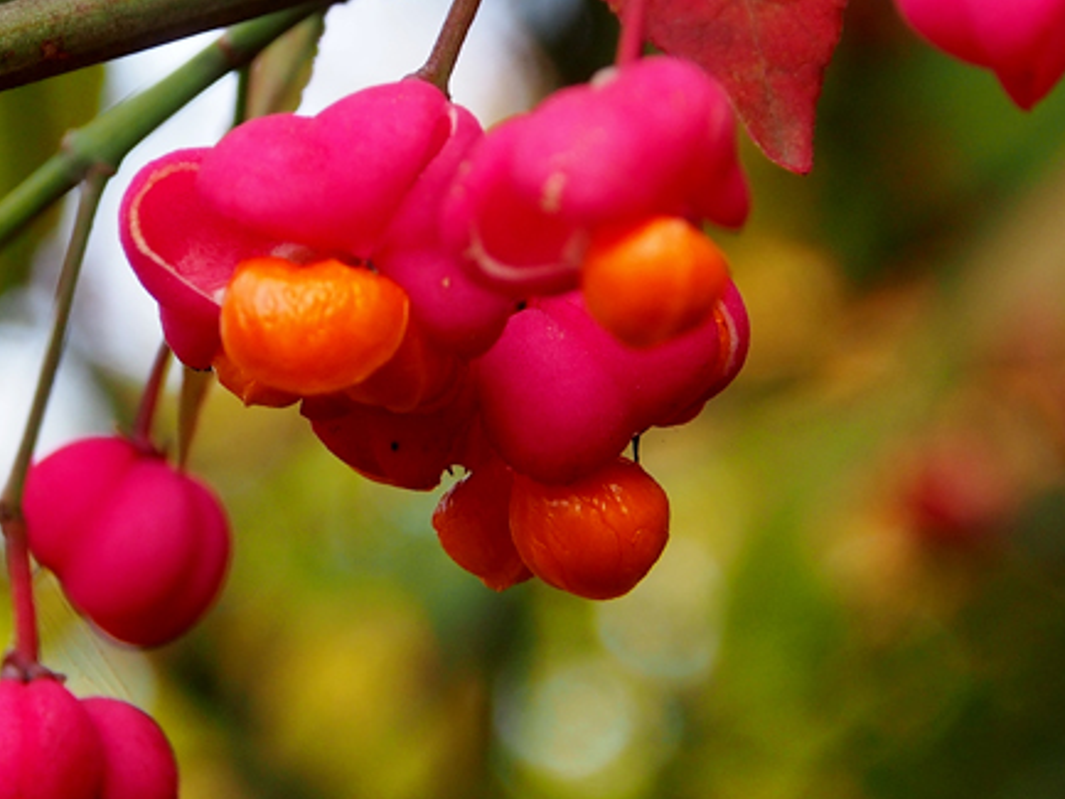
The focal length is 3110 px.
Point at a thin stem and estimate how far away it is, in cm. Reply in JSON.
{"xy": [30, 426], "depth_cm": 10.9}
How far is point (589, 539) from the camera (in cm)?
9.8
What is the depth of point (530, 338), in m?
0.096
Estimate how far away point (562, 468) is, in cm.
9.6
